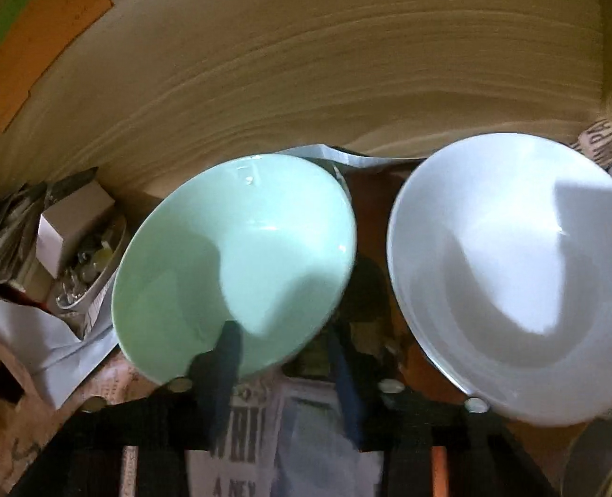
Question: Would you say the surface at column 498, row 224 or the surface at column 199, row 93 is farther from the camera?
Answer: surface at column 199, row 93

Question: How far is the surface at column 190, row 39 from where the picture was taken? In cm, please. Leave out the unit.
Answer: 13.3

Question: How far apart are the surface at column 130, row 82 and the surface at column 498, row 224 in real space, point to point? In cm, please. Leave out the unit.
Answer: 24.8

